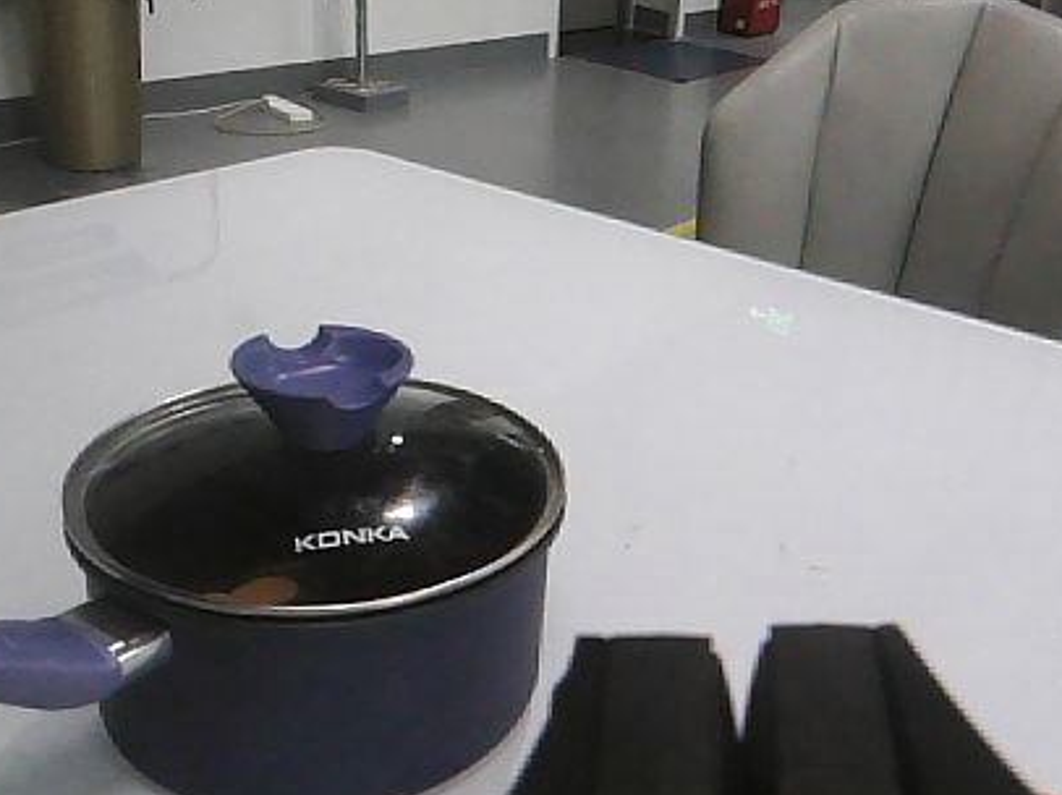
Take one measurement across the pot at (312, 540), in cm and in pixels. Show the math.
True span ≈ 15.1 cm
Opposite edges: (171, 789), (292, 350)
Span in pixels = √((292 - 171)² + (789 - 350)²) = 455 px
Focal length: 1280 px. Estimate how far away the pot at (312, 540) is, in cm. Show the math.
Distance = focal length · true span / span in pixels = 1280 · 15.1 / 455 = 42.5 cm
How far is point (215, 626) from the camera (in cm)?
39.1
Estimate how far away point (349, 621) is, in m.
0.395
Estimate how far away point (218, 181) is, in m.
1.055
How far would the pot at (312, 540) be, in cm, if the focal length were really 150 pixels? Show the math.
Distance = focal length · true span / span in pixels = 150 · 15.1 / 455 = 5.0 cm
